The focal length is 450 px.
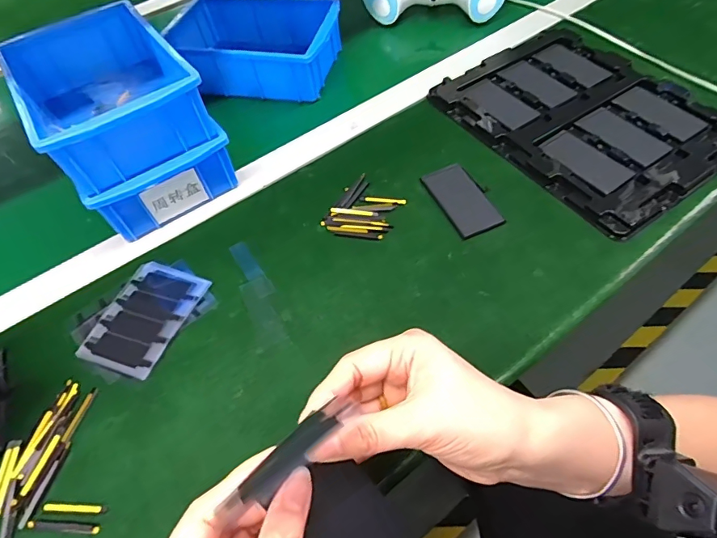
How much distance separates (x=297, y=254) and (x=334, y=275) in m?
0.043

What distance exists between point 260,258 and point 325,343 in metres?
0.110

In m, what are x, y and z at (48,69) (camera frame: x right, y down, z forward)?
(-0.325, -0.210, 0.484)

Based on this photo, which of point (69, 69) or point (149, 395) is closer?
point (149, 395)

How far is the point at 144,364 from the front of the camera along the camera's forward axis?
373 millimetres

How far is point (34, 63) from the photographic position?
47.3cm

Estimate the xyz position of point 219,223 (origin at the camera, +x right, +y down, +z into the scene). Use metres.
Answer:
(-0.139, -0.046, 0.462)

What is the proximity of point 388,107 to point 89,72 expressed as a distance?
1.101ft

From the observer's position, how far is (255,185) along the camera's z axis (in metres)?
0.478

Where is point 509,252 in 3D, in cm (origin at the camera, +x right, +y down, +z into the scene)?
(13.5, -1.5, 39.8)

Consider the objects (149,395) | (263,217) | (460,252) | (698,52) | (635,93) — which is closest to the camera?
(149,395)

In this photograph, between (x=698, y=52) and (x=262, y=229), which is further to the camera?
(x=698, y=52)

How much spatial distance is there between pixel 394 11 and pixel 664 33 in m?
0.512

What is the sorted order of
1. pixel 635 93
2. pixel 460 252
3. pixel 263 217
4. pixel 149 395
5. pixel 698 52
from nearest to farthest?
pixel 149 395 → pixel 460 252 → pixel 263 217 → pixel 635 93 → pixel 698 52

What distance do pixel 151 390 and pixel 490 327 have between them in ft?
0.887

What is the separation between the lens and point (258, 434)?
0.334 meters

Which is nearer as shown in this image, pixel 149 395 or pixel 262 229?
pixel 149 395

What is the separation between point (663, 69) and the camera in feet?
1.873

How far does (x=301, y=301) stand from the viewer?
39.5 cm

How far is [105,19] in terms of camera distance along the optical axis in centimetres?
48.0

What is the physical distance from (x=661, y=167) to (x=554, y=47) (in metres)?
0.248

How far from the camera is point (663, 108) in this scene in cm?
53.9

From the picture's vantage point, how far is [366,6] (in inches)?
25.35
